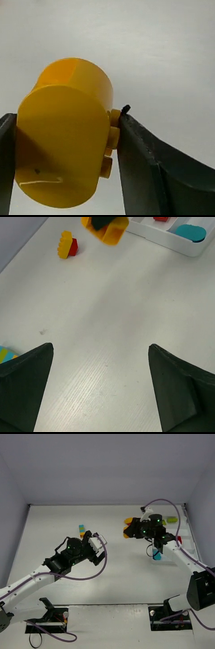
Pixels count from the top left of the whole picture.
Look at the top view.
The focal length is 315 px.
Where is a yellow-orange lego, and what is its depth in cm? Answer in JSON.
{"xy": [64, 139], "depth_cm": 12.7}
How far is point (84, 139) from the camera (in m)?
0.125
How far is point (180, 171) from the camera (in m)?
0.078
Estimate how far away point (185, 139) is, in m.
0.290
